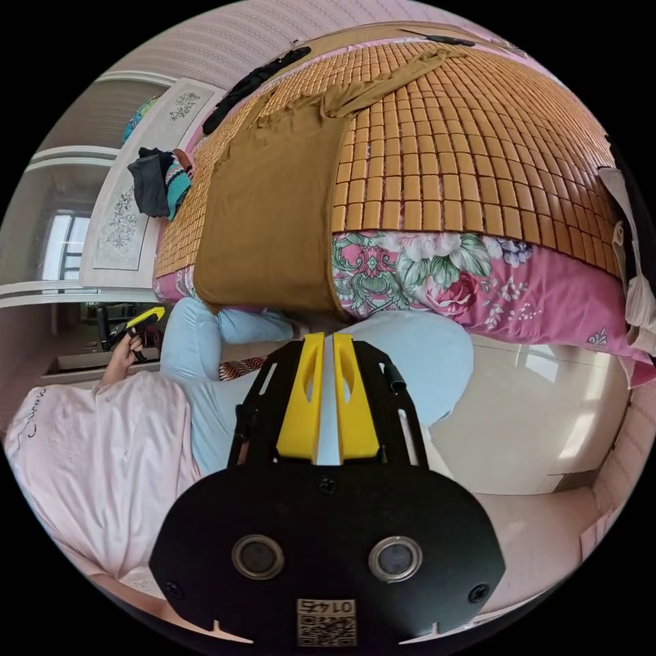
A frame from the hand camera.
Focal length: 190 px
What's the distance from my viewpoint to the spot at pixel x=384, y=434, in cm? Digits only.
6.2
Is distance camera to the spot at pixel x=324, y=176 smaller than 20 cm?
no
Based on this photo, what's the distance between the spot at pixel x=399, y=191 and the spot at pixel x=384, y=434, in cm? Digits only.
31.0
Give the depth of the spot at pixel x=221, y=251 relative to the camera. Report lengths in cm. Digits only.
45.3
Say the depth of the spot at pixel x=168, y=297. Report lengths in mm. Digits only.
854
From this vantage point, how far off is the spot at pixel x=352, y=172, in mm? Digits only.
259
